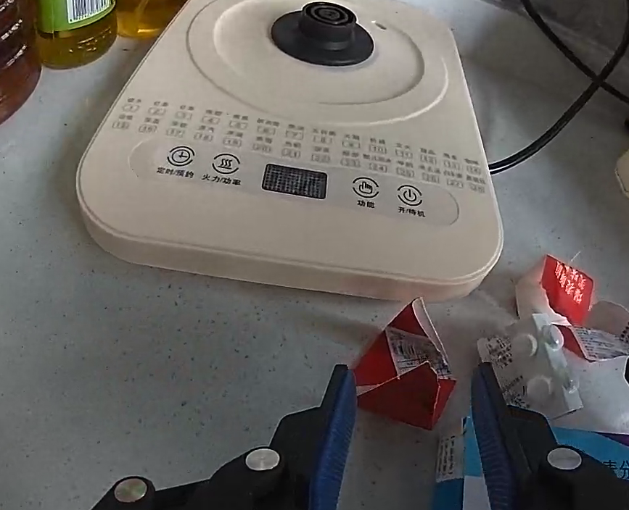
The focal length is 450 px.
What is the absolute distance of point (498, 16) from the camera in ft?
0.898

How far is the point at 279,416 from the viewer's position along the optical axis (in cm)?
14.4

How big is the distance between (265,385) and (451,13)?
0.913ft

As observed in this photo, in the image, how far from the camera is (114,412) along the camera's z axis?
0.134 m

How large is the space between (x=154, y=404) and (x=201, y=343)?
0.028 meters

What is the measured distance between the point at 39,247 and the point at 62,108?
88 millimetres

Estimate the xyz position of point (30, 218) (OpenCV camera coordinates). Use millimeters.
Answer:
(-126, -16, 166)

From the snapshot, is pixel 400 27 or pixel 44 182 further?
pixel 400 27

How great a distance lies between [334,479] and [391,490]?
6.4 cm

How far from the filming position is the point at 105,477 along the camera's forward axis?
4.77 inches

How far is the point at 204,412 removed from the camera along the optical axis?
14.0 centimetres

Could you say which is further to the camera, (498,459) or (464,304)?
(464,304)

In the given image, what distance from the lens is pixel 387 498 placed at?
133 mm

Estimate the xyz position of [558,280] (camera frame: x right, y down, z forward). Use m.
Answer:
(0.104, 0.011, 0.171)

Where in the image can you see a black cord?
[541,23]

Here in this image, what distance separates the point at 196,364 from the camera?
0.149m

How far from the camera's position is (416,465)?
141 mm

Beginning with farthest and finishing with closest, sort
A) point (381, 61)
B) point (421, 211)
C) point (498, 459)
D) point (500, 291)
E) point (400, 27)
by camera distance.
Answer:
point (400, 27)
point (381, 61)
point (500, 291)
point (421, 211)
point (498, 459)
